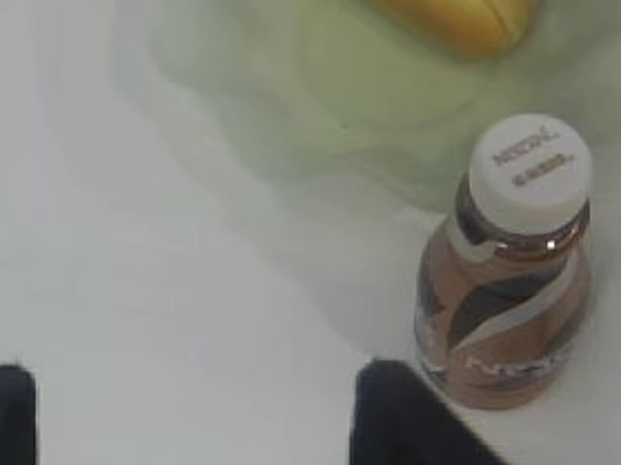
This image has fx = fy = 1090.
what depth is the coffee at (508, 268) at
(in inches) It's 13.4 inches away.
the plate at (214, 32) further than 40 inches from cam No
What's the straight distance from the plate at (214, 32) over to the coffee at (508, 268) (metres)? About 0.213 metres apart.
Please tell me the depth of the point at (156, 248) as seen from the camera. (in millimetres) That's 487 millimetres.
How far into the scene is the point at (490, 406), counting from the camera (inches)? Roughly 17.3 inches from the viewpoint.
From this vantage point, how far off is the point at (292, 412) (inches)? About 17.9 inches from the camera.
